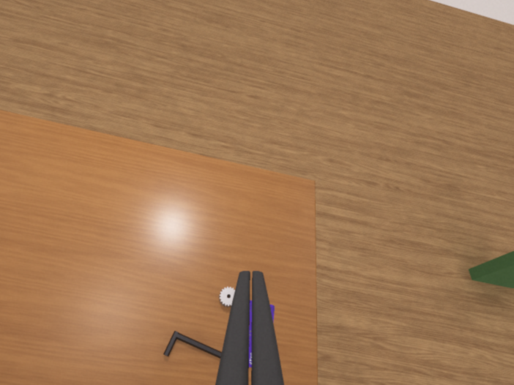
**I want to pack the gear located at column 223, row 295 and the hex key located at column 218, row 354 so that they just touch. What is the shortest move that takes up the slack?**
Roughly 5.5 centimetres

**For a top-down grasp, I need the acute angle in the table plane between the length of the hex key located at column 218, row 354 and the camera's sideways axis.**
Roughly 19°

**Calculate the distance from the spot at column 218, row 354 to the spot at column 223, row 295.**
Roughly 7.6 centimetres

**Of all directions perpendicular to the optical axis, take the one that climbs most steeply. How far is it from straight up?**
Roughly 54°

